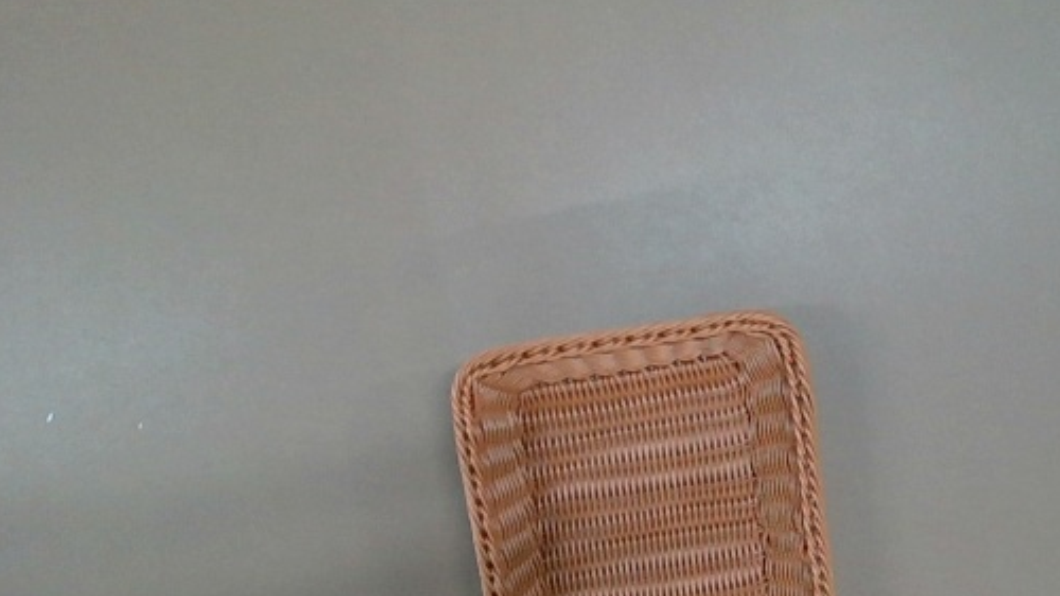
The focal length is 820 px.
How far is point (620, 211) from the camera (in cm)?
60.2
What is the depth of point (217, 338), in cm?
60.9
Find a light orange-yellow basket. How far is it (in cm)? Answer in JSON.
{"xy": [643, 465], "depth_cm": 62.0}
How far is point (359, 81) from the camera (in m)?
0.59
